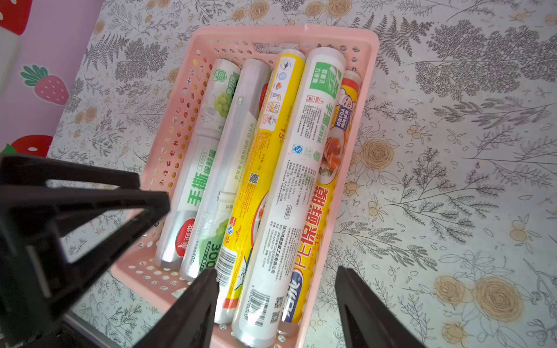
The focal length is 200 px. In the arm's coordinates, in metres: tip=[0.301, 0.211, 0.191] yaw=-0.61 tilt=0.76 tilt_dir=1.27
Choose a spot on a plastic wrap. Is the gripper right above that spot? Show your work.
Plastic wrap: pixel (289, 180)
Spot straight below the gripper: (310, 249)
Error right in the image ≈ -0.016 m
Error up in the image ≈ 0.070 m
Image right, in the arm's axes = (cos(yaw), sin(yaw)) = (cos(-0.61), sin(-0.61)) = (0.820, -0.573)
Image up, in the arm's axes = (-sin(yaw), cos(yaw)) = (0.573, 0.820)
Move = error right × image right + error up × image up = -0.016 × (0.820, -0.573) + 0.070 × (0.573, 0.820) = (0.027, 0.067) m
New position = tip + move = (0.301, 0.211) + (0.027, 0.067) = (0.328, 0.278) m
Length of the move = √(0.027² + 0.067²) = 0.072 m
Lined up (within 0.02 m)? 0.072 ≥ 0.02, so no
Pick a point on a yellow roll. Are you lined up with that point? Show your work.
Yellow roll: pixel (316, 228)
Spot straight below the gripper: (310, 249)
Error right in the image ≈ 0.009 m
Error up in the image ≈ 0.022 m
Image right, in the arm's axes = (cos(yaw), sin(yaw)) = (cos(-0.61), sin(-0.61)) = (0.820, -0.573)
Image up, in the arm's axes = (-sin(yaw), cos(yaw)) = (0.573, 0.820)
Move = error right × image right + error up × image up = 0.009 × (0.820, -0.573) + 0.022 × (0.573, 0.820) = (0.020, 0.013) m
New position = tip + move = (0.301, 0.211) + (0.020, 0.013) = (0.321, 0.224) m
Length of the move = √(0.020² + 0.013²) = 0.024 m
Lined up (within 0.02 m)? 0.024 ≥ 0.02, so no
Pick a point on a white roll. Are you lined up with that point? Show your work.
White roll: pixel (195, 186)
Spot straight below the gripper: (310, 249)
Error right in the image ≈ -0.168 m
Error up in the image ≈ 0.076 m
Image right, in the arm's axes = (cos(yaw), sin(yaw)) = (cos(-0.61), sin(-0.61)) = (0.820, -0.573)
Image up, in the arm's axes = (-sin(yaw), cos(yaw)) = (0.573, 0.820)
Move = error right × image right + error up × image up = -0.168 × (0.820, -0.573) + 0.076 × (0.573, 0.820) = (-0.094, 0.159) m
New position = tip + move = (0.301, 0.211) + (-0.094, 0.159) = (0.207, 0.370) m
Length of the move = √((-0.094)² + 0.159²) = 0.185 m
Lined up (within 0.02 m)? 0.185 ≥ 0.02, so no
